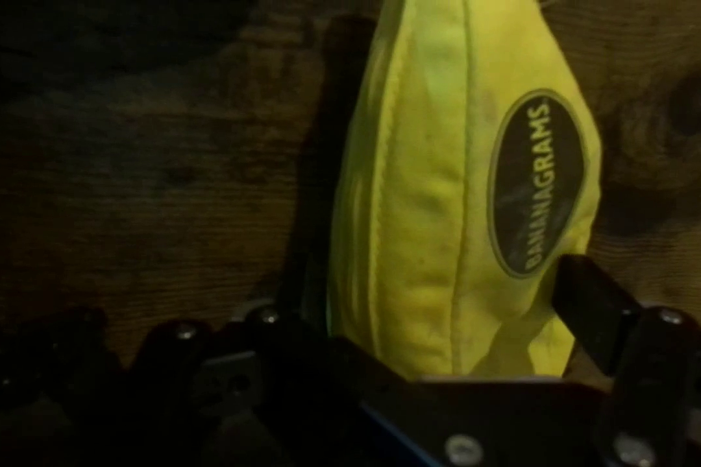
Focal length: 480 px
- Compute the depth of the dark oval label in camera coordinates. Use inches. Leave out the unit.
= 4.9
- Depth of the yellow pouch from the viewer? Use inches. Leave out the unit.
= 4.8
